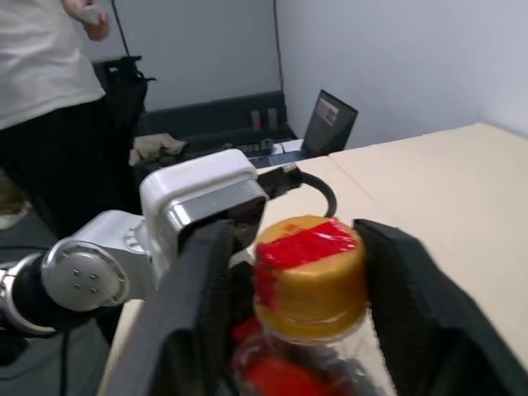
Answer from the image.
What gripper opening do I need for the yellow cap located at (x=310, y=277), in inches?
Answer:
About 1.2 in.
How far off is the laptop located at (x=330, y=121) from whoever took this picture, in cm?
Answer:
The laptop located at (x=330, y=121) sits about 92.5 cm away.
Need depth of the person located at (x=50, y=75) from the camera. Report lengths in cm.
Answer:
About 77.8 cm.
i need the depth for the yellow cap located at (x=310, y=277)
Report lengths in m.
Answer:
0.083 m from the camera.
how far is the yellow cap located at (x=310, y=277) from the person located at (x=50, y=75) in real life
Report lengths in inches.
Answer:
It comes to 36.6 in.
